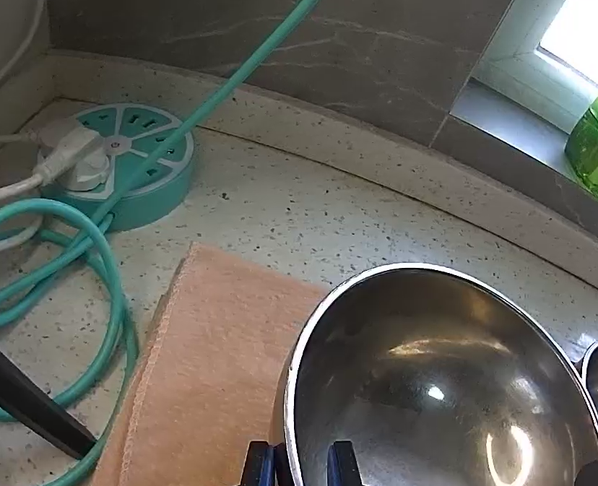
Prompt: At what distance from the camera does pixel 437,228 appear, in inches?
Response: Close to 14.6 in.

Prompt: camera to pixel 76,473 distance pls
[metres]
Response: Looks like 0.167 m.

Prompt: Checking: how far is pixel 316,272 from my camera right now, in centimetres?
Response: About 30.1 cm.

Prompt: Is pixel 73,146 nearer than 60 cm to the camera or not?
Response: Yes.

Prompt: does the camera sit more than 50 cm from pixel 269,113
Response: No.

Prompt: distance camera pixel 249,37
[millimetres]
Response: I'd estimate 325 mm.

